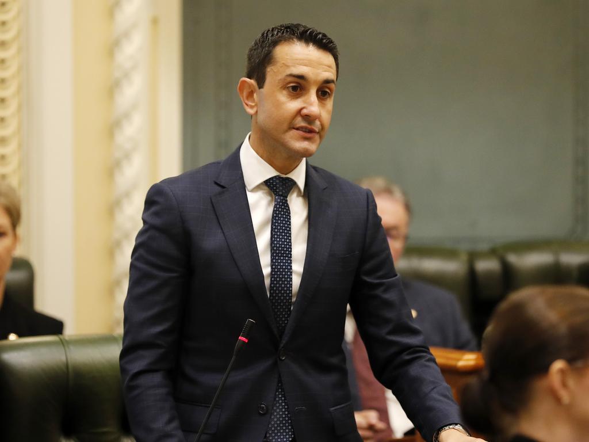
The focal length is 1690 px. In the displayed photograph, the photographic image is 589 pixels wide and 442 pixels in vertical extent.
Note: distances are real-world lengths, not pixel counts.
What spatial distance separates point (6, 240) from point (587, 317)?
3.29 m

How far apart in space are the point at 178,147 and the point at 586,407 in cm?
595

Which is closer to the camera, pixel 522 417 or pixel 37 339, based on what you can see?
pixel 522 417

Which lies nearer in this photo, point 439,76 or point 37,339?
point 37,339

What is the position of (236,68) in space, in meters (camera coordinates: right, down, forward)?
(-0.31, -0.80, 8.89)

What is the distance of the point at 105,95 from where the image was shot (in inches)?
282

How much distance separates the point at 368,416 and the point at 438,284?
2946 millimetres

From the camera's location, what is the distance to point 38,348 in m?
4.27

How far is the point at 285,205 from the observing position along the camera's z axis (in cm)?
368

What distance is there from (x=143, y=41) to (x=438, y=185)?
2.71 m

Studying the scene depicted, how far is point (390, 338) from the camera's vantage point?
12.1ft

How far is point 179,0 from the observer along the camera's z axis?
27.8ft

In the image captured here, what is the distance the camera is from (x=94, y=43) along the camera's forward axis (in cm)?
707

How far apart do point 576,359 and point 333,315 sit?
1263 mm

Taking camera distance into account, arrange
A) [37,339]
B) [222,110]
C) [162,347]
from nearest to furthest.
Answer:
[162,347], [37,339], [222,110]

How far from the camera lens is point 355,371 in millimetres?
5621

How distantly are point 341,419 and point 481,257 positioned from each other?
463 centimetres

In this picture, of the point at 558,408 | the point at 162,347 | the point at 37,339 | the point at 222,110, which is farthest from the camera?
the point at 222,110

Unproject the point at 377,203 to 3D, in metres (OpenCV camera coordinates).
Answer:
(0.31, -0.07, 6.30)

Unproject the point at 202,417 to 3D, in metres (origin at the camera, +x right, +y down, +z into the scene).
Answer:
(-0.19, 0.40, 3.46)

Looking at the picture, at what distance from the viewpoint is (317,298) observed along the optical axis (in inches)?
141

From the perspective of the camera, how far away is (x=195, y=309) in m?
3.52

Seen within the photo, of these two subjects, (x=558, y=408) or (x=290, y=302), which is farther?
(x=290, y=302)
